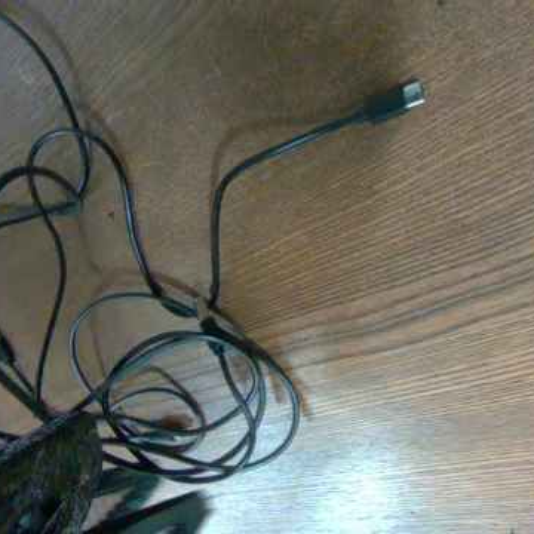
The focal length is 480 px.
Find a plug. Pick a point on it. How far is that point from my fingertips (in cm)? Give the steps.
Where the fingertips would meet: pixel (334, 442), depth ≈ 9.5 cm
Plug: pixel (387, 106), depth ≈ 19.1 cm
Ahead = object depth - fingertip depth = 19.1 - 9.5 = 9.6 cm
Right of the fingertips ≈ 2.1 cm
Down from the fingertips ≈ -9.8 cm
Distance = sqrt(ahead^2 + right^2 + down^2) = sqrt(9.6^2 + 2.1^2 + (-9.8)^2) = 13.9 cm
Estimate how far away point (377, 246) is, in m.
0.216
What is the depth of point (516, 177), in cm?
18.0
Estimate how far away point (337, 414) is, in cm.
26.1
